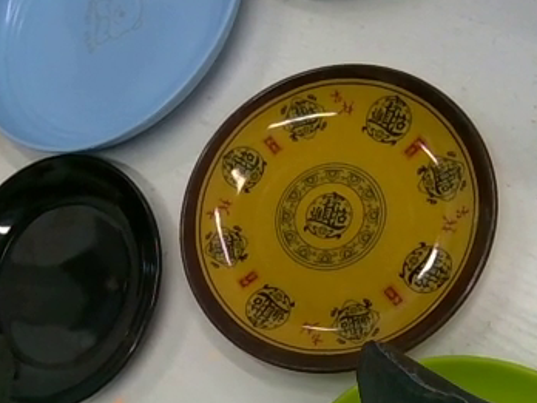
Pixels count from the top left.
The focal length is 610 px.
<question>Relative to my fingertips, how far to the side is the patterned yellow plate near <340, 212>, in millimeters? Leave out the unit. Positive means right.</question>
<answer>+70</answer>
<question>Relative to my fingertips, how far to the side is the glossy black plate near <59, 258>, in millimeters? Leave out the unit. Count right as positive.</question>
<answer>-85</answer>
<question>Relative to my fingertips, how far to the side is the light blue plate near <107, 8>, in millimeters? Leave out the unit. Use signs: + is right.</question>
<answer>-62</answer>
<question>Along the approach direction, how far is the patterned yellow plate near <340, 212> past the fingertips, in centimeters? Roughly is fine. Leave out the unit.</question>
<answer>13</answer>
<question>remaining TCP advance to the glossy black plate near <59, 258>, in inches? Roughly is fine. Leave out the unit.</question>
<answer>6</answer>
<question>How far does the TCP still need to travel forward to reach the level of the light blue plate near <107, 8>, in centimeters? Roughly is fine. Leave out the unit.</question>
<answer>30</answer>
